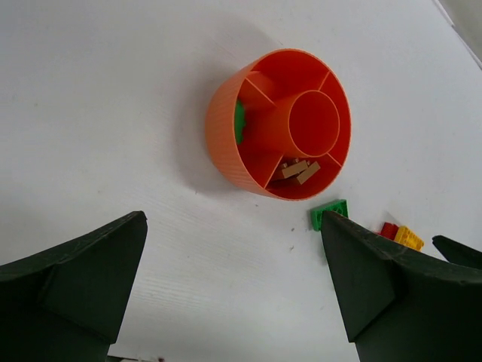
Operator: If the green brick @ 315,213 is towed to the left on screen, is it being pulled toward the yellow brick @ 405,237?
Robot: no
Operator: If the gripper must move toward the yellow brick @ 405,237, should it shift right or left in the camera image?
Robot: right
